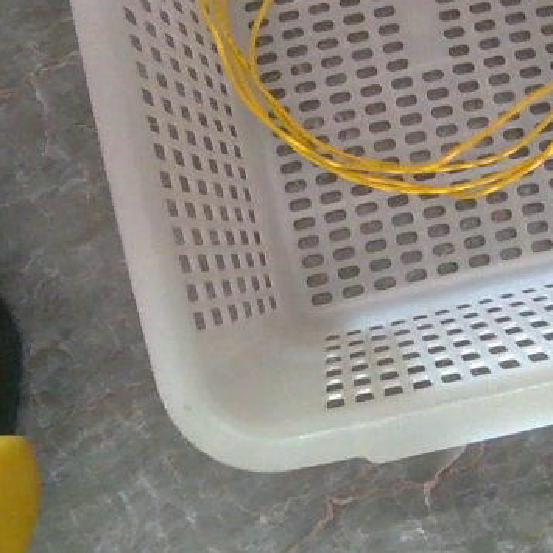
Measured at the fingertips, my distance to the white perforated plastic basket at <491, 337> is 15.9cm.
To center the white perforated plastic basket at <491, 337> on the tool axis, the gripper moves 5.9cm to the right and 6.8cm down.
